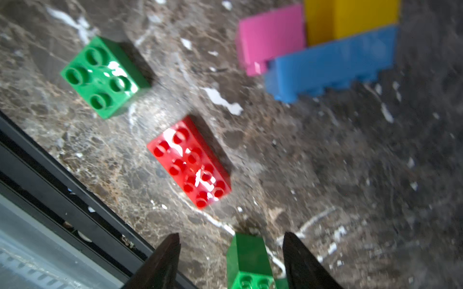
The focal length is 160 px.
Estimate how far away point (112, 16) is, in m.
0.10
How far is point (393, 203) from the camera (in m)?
0.17
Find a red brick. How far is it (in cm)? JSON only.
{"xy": [189, 162], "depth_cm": 11.3}
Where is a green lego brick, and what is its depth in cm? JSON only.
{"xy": [246, 257], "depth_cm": 14.6}
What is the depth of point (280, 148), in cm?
13.8
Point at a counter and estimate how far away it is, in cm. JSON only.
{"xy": [351, 174], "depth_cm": 15.1}
